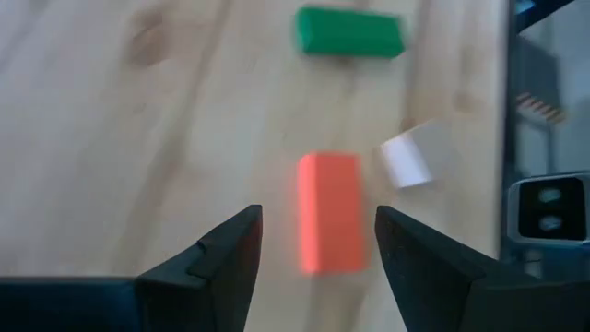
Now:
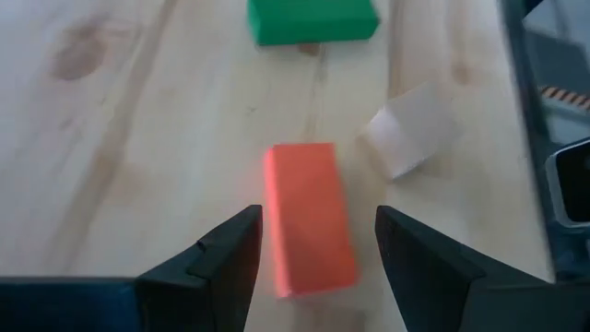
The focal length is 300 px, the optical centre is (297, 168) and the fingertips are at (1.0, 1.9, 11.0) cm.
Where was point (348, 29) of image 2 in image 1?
[378, 51]
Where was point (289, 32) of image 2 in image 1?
[330, 46]
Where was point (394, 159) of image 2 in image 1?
[403, 175]
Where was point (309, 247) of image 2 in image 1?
[335, 237]
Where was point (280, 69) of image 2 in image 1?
[317, 78]
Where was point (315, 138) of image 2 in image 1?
[342, 147]
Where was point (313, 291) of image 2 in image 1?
[334, 271]
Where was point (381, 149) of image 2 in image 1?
[394, 166]
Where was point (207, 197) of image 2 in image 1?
[253, 191]
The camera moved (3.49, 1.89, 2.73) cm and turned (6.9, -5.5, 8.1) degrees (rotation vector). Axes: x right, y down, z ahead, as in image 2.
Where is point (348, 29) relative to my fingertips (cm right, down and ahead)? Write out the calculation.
Match in image 1: (378, 51)
Lens distortion: small
Without the rotation = (378, 51) rotated by (-6.9, 5.5, -8.1) degrees = (391, 76)
Parallax in y = 76 - 29 = 47 px
Pixels from centre = 76 - 168 = -92 px
Depth = (focal length · move down - pixels from centre · move ahead) / parallax = (300 · 1.89 - (-92) · 2.73) / 47 = (567 - (-251.16)) / 47 = 818.16 / 47 = 17.4 cm
Right of the camera = (x - centre x) · depth / focal length = (348 - 297) · 17.4 / 300 = 3.0 cm
Down from the camera = (y - centre y) · depth / focal length = (29 - 168) · 17.4 / 300 = -8.1 cm
Offset = (right, down, depth) - fingertips = (3.0, -8.1, 17.4) - (1.0, 1.9, 11.0) = (2.0, -10.0, 6.4) cm
Between the fingers? no
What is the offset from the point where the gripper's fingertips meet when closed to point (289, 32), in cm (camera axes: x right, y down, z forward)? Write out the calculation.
Match in image 1: (330, 46)
Lens distortion: small
Without the rotation = (330, 46) rotated by (-6.9, 5.5, -8.1) degrees = (343, 80)
Parallax in x = 343 - 289 = 54 px
Pixels from centre = 343 - 297 = 46 px
Depth = (focal length · move right - pixels from centre · move ahead) / parallax = (300 · 3.49 - 46 · 2.73) / 54 = (1047 - 125.58) / 54 = 921.42 / 54 = 17.1 cm
Right of the camera = (x - centre x) · depth / focal length = (289 - 297) · 17.1 / 300 = -0.5 cm
Down from the camera = (y - centre y) · depth / focal length = (32 - 168) · 17.1 / 300 = -7.8 cm
Offset = (right, down, depth) - fingertips = (-0.5, -7.8, 17.1) - (1.0, 1.9, 11.0) = (-1.5, -9.7, 6.1) cm
Between the fingers? no
